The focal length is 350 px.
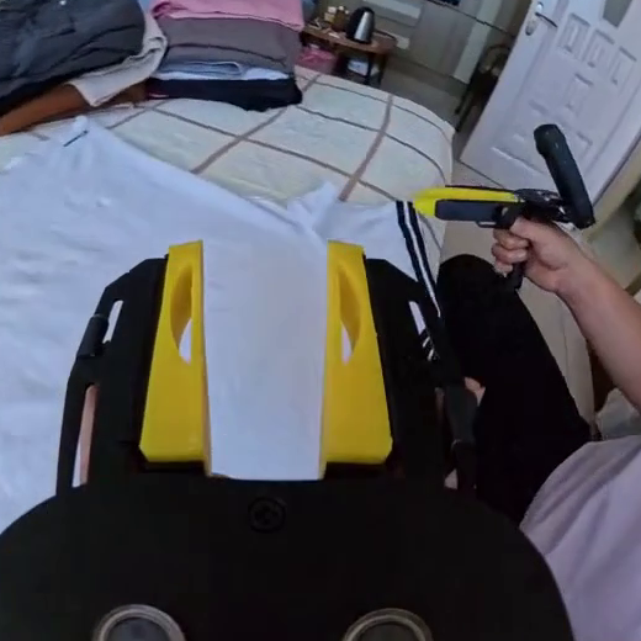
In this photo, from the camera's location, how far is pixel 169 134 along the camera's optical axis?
1.547ft

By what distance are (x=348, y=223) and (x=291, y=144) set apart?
7.92 inches

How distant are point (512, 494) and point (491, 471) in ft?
0.152

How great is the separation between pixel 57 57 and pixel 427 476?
67.9 cm

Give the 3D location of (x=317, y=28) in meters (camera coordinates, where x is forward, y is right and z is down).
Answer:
(1.886, 0.071, -2.023)

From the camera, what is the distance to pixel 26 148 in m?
0.369

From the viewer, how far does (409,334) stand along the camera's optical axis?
0.305 feet

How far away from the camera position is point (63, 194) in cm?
34.5

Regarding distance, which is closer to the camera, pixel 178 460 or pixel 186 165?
pixel 178 460

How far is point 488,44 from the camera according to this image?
8.500ft

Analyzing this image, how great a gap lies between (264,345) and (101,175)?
33.5cm

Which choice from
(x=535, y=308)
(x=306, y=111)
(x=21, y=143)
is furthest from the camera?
(x=535, y=308)

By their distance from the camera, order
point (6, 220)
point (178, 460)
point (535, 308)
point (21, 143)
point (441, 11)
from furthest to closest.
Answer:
point (441, 11) → point (535, 308) → point (21, 143) → point (6, 220) → point (178, 460)

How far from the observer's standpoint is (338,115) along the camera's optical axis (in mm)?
639

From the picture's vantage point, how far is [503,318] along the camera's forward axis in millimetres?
502

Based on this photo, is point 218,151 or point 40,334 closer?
point 40,334

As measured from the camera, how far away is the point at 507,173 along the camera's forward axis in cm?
208.7

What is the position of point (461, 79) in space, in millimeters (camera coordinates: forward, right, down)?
(2950, 1619, -2402)

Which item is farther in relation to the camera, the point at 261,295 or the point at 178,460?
the point at 261,295

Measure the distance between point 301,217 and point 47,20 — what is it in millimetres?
608

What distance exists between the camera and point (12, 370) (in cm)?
22.4

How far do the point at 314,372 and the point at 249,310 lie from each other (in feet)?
0.288

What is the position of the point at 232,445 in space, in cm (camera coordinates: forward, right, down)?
(26.7, -6.7, 10.2)
